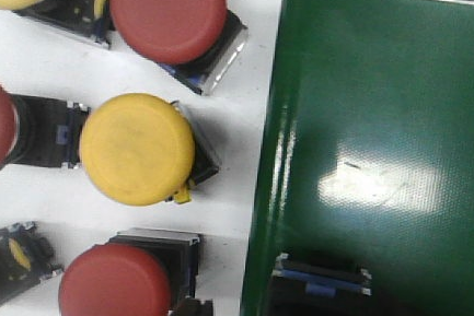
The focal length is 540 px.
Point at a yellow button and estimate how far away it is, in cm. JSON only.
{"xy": [136, 141], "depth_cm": 18.1}
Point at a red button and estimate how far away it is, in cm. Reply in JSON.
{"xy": [114, 289], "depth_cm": 18.6}
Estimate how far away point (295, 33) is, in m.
0.184
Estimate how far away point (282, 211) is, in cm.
18.9
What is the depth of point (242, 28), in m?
0.227
